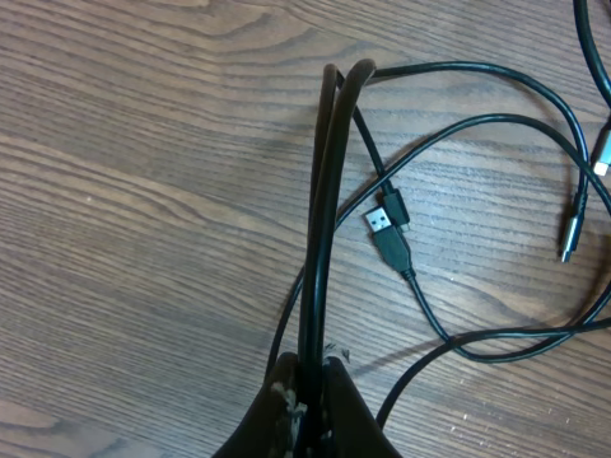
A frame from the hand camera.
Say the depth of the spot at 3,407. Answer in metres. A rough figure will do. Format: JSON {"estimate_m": 0.26}
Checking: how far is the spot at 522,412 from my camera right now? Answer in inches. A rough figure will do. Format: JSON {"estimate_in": 10}
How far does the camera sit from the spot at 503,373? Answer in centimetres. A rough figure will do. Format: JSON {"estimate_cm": 25}
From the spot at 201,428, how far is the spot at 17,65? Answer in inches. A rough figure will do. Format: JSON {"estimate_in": 10}
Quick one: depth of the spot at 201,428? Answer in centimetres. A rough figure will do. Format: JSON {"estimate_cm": 26}
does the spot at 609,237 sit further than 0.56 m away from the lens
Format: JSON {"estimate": false}
